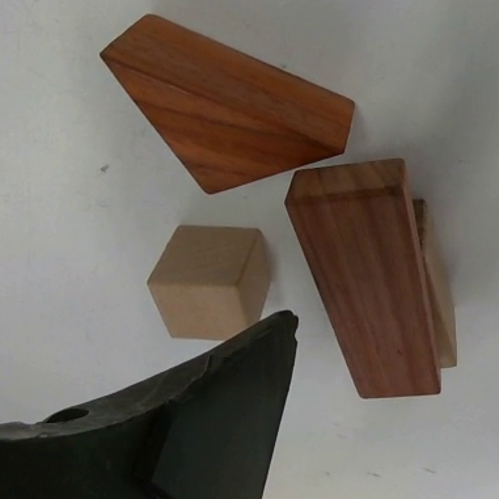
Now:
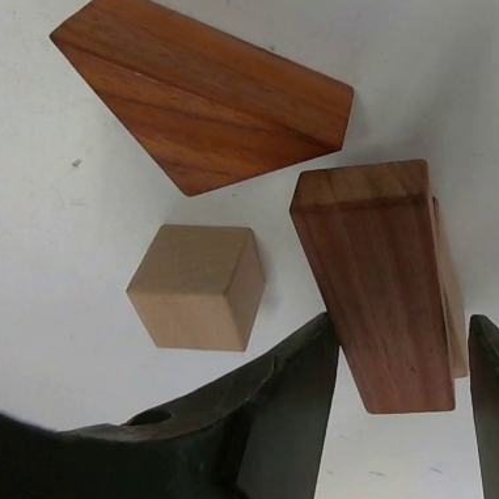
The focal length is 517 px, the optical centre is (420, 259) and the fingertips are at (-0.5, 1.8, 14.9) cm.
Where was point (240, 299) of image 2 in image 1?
[249, 291]
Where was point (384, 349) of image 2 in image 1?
[372, 332]
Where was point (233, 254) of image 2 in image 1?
[244, 251]
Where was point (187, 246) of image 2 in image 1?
[202, 244]
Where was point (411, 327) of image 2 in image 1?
[395, 310]
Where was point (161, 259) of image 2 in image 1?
[178, 255]
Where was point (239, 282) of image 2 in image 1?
[248, 275]
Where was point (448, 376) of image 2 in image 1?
[432, 359]
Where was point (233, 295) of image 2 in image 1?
[243, 287]
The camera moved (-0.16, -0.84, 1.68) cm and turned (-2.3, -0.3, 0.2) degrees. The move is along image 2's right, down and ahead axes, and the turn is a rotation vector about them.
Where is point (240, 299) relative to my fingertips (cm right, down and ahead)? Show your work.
In image 1: (249, 291)
Lens distortion: small
With the camera's turn undone = (249, 291) rotated by (2.3, 0.3, -0.2) degrees = (252, 271)
Disparity in y = 271 - 299 = -28 px
Pixels from centre = 271 - 259 = 12 px
Depth = (focal length * move down - pixels from centre * move ahead) / disparity = (517 * (-0.84) - 12 * 1.68) / (-28) = (-434.28 - 20.16) / (-28) = -454.44 / (-28) = 16.2 cm
Right of the camera = (x - centre x) * depth / focal length = (240 - 420) * 16.2 / 517 = -5.6 cm
Down from the camera = (y - centre y) * depth / focal length = (299 - 259) * 16.2 / 517 = 1.3 cm
From the fingertips = (right, down, depth) - fingertips = (-5.6, 1.3, 16.2) - (-0.5, 1.8, 14.9) = (-5.1, -0.5, 1.3) cm
Between the fingers? no
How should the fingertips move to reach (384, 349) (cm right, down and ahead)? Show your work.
In image 1: (372, 332)
Lens distortion: small
With the camera's turn undone = (372, 332) rotated by (2.3, 0.3, -0.2) degrees = (375, 311)
Disparity in y = 311 - 349 = -38 px
Pixels from centre = 311 - 259 = 52 px
Depth = (focal length * move down - pixels from centre * move ahead) / disparity = (517 * (-0.84) - 52 * 1.68) / (-38) = (-434.28 - 87.36) / (-38) = -521.64 / (-38) = 13.7 cm
Right of the camera = (x - centre x) * depth / focal length = (384 - 420) * 13.7 / 517 = -1.0 cm
Down from the camera = (y - centre y) * depth / focal length = (349 - 259) * 13.7 / 517 = 2.4 cm
From the fingertips = (right, down, depth) - fingertips = (-1.0, 2.4, 13.7) - (-0.5, 1.8, 14.9) = (-0.5, 0.6, -1.2) cm
Between the fingers? yes
